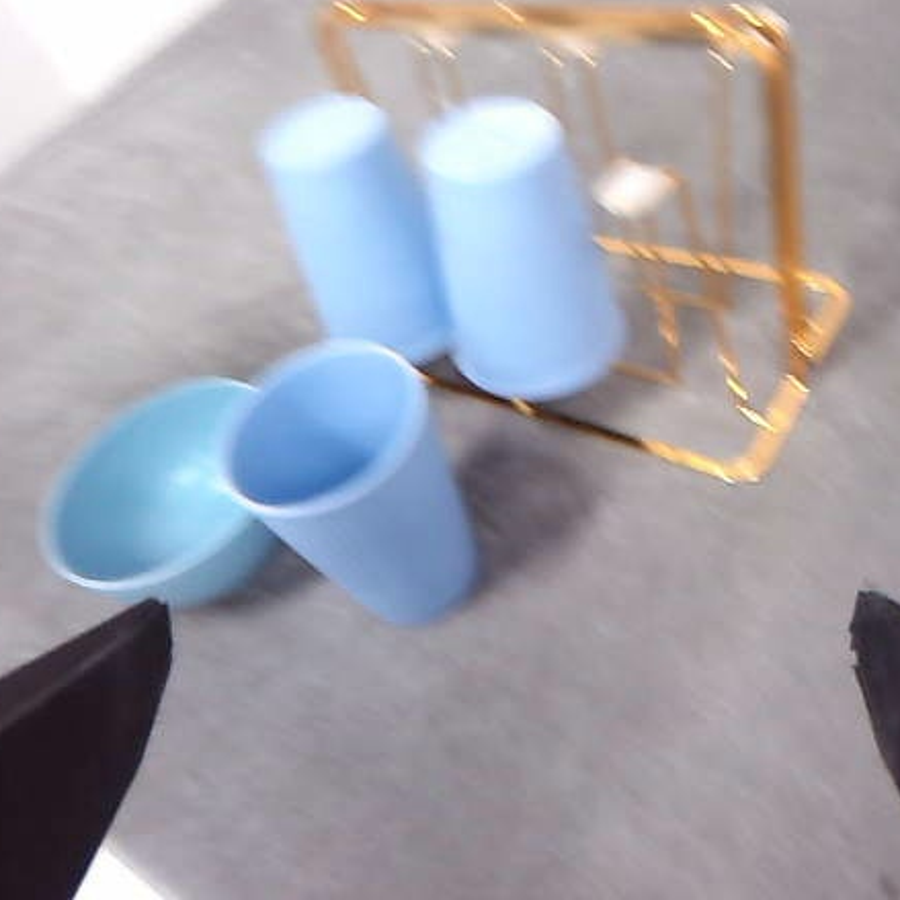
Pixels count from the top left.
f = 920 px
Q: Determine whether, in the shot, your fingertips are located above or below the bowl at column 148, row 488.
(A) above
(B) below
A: B
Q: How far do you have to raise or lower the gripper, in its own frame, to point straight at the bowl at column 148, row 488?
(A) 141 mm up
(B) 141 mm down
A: B
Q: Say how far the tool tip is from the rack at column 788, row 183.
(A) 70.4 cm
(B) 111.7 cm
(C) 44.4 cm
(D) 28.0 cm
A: D
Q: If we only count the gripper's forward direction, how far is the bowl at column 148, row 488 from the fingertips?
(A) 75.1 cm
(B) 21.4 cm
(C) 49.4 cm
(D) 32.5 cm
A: D
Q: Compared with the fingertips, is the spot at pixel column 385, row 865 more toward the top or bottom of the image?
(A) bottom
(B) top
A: A
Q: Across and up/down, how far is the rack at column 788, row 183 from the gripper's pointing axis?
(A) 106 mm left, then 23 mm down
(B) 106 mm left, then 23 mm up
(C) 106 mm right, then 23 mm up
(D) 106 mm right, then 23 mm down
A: C
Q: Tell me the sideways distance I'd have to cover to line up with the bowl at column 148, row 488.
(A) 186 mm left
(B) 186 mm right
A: A
